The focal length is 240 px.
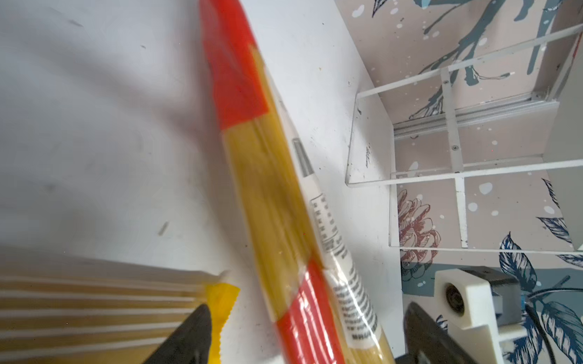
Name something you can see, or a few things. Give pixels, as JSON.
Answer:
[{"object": "red packet", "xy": [263, 176]}]

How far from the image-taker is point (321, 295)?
13.1 centimetres

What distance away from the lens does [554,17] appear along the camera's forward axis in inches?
17.45

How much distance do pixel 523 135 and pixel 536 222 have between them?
227mm

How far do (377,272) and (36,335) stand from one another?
0.487m

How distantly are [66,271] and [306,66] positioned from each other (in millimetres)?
294

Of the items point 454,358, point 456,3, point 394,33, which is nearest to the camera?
point 454,358

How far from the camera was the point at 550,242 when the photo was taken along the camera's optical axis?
53.1 centimetres

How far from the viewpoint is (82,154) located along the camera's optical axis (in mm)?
118

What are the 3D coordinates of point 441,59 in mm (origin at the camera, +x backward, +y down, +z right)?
(-567, -290, 379)

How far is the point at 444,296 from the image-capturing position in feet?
0.589

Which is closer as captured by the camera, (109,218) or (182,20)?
(109,218)

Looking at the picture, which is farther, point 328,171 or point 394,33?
point 394,33

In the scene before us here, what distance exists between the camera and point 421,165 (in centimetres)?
76.3

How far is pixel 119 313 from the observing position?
4.19 inches

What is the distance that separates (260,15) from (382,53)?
1.436 feet

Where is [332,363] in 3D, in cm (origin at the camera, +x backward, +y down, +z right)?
(-13.0, 9.3, 2.3)

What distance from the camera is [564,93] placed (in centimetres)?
36.6
